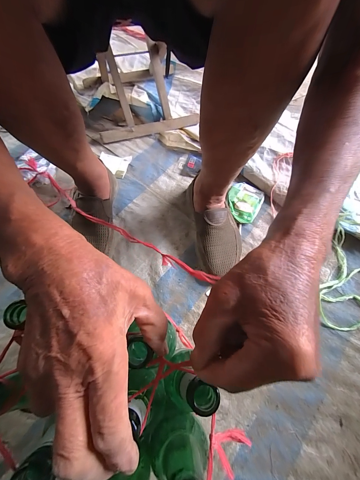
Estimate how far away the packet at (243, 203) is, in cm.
56.1
